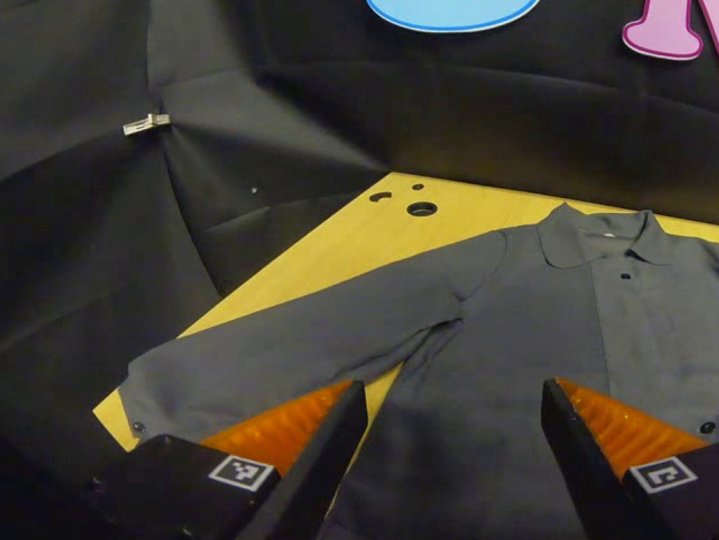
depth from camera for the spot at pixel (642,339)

Its depth is about 30.3 cm.

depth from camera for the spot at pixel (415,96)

Its depth is about 55.4 cm.

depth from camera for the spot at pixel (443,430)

Its depth is about 28.3 cm.

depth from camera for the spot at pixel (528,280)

Its depth is about 42.0 cm.

